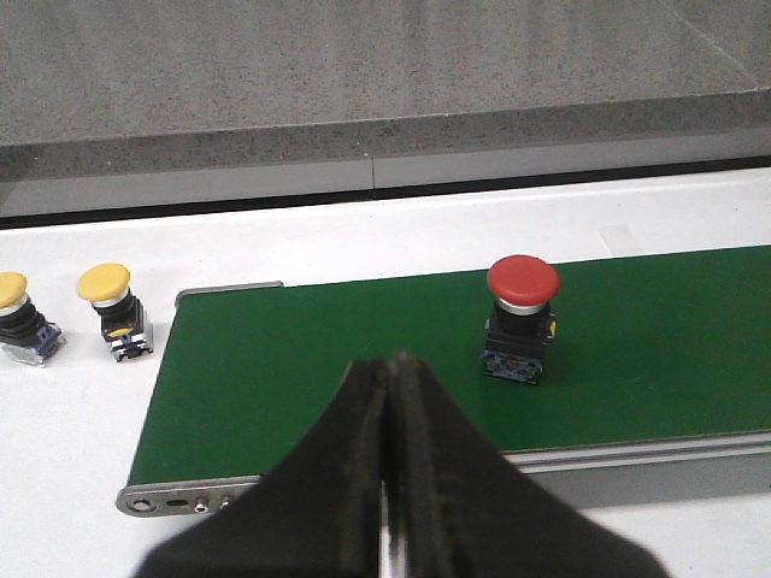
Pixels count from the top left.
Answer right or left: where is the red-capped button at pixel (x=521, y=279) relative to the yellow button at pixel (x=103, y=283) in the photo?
right
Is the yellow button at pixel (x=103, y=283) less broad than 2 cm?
no
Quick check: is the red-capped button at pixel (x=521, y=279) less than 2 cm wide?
no
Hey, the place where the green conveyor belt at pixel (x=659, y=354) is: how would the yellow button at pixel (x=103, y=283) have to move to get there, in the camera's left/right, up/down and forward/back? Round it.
right: 38 cm, then down: 4 cm, then back: 7 cm
